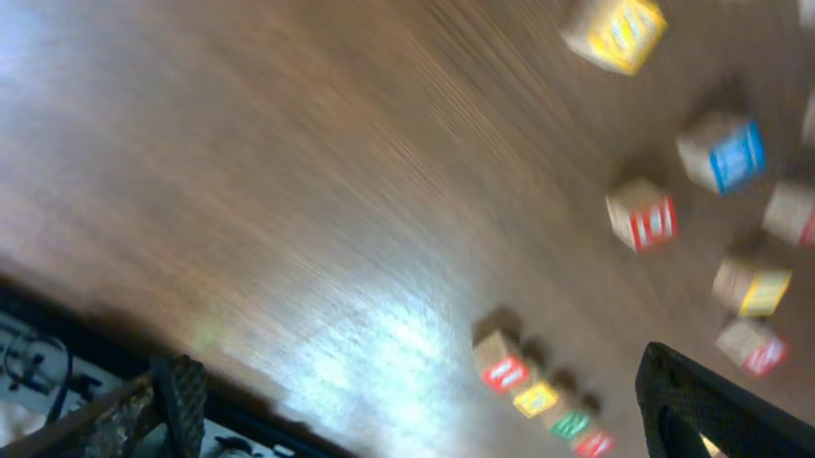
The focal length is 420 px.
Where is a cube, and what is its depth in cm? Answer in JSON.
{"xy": [720, 146], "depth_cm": 25.6}
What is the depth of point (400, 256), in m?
0.30
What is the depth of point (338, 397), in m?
0.36
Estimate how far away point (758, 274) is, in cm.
32.0
